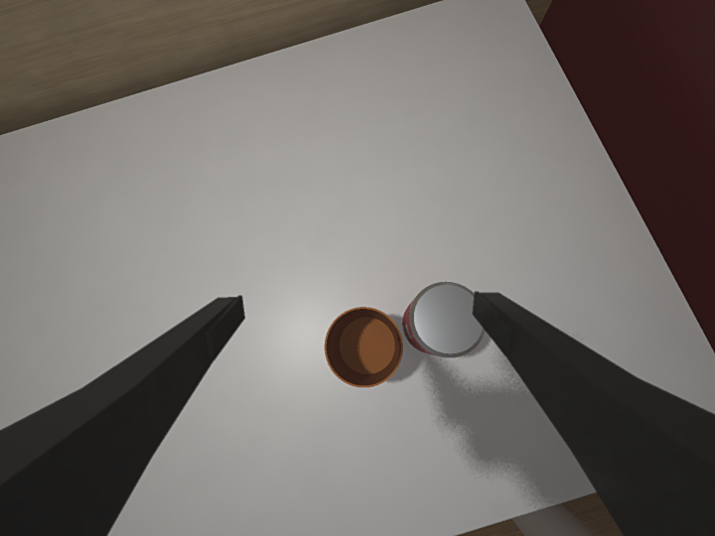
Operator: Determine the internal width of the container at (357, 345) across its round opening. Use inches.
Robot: 2.9 inches.
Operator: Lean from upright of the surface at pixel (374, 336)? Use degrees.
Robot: 90 deg.
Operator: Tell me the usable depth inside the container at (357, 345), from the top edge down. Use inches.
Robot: 3.9 inches.
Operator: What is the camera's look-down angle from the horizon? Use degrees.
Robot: 77 deg.
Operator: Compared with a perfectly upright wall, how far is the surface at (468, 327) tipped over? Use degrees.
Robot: 90 deg.
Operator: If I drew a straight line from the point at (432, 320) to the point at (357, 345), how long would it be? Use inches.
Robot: 5.4 inches.
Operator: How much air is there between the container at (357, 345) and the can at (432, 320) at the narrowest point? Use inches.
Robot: 0.4 inches.
